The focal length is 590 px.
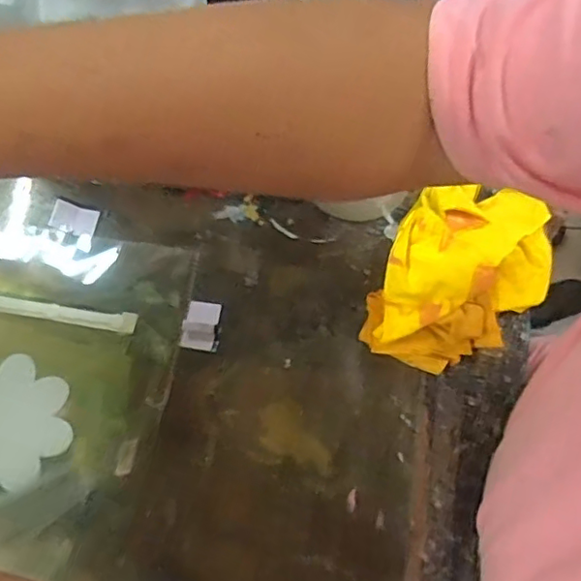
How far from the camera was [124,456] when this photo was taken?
1.481 ft

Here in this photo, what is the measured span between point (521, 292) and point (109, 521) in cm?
36.7

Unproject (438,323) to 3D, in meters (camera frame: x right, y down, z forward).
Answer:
(0.115, 0.026, 0.458)

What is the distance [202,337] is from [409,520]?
0.212m

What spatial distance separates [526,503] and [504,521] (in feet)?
0.106

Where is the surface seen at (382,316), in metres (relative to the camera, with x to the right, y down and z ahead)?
(0.074, 0.021, 0.471)

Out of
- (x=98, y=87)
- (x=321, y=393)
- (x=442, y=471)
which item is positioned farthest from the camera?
(x=321, y=393)

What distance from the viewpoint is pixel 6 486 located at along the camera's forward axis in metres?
0.440

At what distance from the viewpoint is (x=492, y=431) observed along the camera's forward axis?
460mm

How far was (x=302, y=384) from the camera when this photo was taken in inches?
22.97

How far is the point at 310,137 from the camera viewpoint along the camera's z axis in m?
0.243

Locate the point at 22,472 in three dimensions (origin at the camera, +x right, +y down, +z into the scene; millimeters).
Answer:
(-203, 138, 446)

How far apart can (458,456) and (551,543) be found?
14.9 centimetres

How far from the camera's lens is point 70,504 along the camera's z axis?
43.6 centimetres

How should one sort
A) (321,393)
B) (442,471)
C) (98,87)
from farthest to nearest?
(321,393)
(442,471)
(98,87)

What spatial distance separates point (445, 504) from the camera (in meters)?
0.440

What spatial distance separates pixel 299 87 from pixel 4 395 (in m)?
0.369

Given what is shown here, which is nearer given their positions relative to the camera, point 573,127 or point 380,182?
point 573,127

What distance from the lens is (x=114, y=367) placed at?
1.555 ft

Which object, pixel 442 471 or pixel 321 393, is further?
pixel 321 393

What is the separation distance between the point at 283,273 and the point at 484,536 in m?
0.247

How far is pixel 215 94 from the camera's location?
0.684 ft

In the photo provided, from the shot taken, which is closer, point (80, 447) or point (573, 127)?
point (573, 127)
